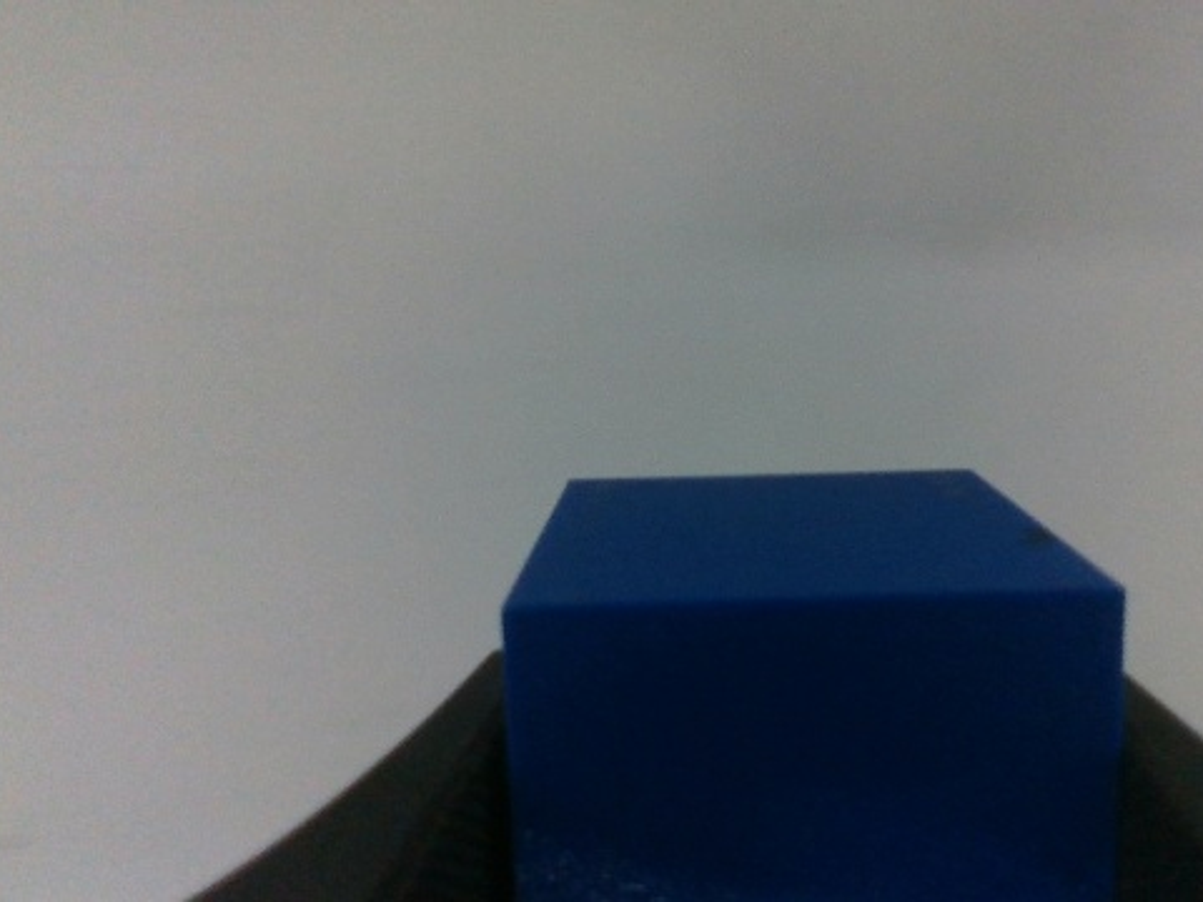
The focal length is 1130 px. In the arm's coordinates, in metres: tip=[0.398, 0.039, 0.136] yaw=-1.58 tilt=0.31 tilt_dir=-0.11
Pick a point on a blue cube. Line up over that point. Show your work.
Blue cube: at (815, 650)
Going straight down, the gripper lands at: (798, 750)
Error right in the image ≈ 0.001 m
Error up in the image ≈ 0.013 m
Image right, in the arm's axes = (cos(yaw), sin(yaw)) = (cos(-1.58), sin(-1.58)) = (-0.009, -1.000)
Image up, in the arm's axes = (-sin(yaw), cos(yaw)) = (1.000, -0.009)
Move = error right × image right + error up × image up = 0.001 × (-0.009, -1.000) + 0.013 × (1.000, -0.009) = (0.013, -0.001) m
New position = tip + move = (0.398, 0.039) + (0.013, -0.001) = (0.411, 0.038) m
Distance to move = √(0.013² + (-0.001)²) = 0.013 m
Lined up already (within 0.02 m)? 0.013 < 0.02, so yes
